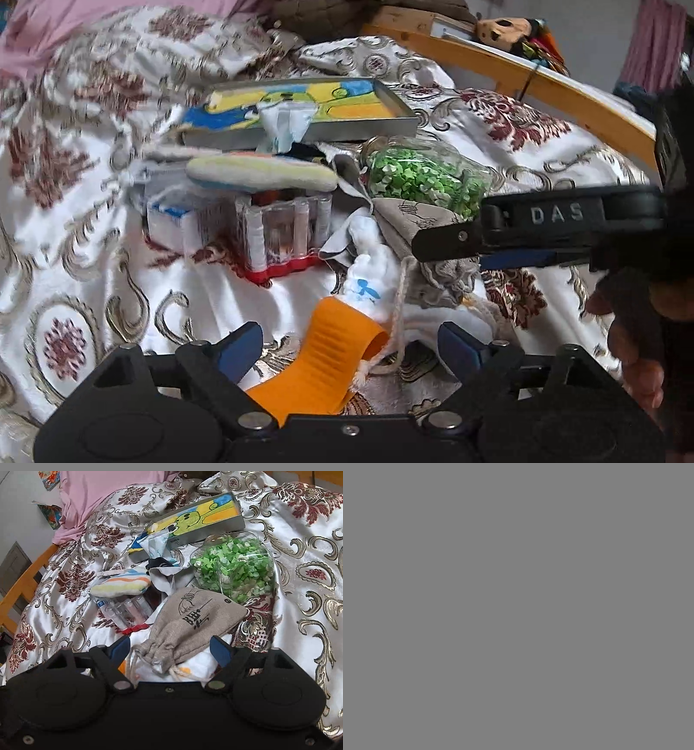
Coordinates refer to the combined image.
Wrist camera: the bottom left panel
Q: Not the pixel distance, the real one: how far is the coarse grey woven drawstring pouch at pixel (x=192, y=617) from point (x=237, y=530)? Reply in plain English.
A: Just about 27.9 centimetres.
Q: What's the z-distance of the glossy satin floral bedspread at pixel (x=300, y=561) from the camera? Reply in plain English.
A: About 21.8 centimetres.
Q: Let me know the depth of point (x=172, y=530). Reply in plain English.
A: Roughly 51.1 centimetres.
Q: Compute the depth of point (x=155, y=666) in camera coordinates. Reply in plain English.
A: Roughly 14.8 centimetres from the viewpoint.
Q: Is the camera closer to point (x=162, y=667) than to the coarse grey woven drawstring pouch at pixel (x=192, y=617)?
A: Yes.
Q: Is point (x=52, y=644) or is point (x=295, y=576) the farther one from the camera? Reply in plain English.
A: It would be point (x=52, y=644).
